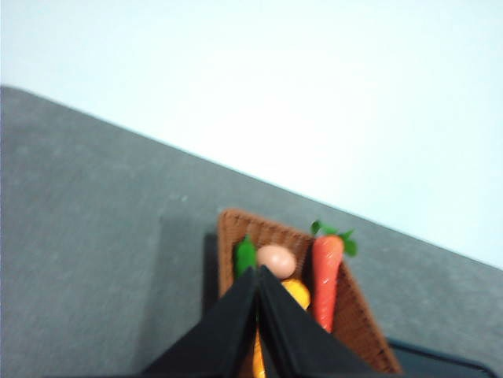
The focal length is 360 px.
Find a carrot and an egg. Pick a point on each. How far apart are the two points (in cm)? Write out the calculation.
Carrot: at (328, 247), depth ≈ 50.4 cm
Egg: at (277, 257), depth ≈ 48.3 cm
Difference in the image plane ≈ 7.5 cm
Depth difference = 50.4 − 48.3 = 2.1 cm
Straight-line distance = √(difference in the image plane² + depth difference²) = √(7.5² + 2.1²) = 7.8 cm
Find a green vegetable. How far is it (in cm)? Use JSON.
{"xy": [245, 255], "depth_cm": 45.8}
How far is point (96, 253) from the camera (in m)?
0.417
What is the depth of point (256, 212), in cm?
69.2
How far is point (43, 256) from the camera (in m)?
0.381
